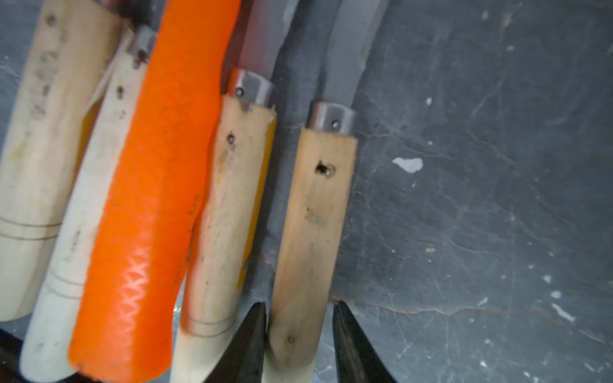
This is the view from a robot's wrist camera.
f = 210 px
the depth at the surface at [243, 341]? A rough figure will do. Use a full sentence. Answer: The estimated depth of the surface at [243, 341] from the camera is 7 cm.
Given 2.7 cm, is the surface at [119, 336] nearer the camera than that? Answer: Nope.
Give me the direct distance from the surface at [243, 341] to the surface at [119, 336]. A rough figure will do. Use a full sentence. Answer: In the real scene, the surface at [243, 341] and the surface at [119, 336] are separated by 4 cm, point to point.
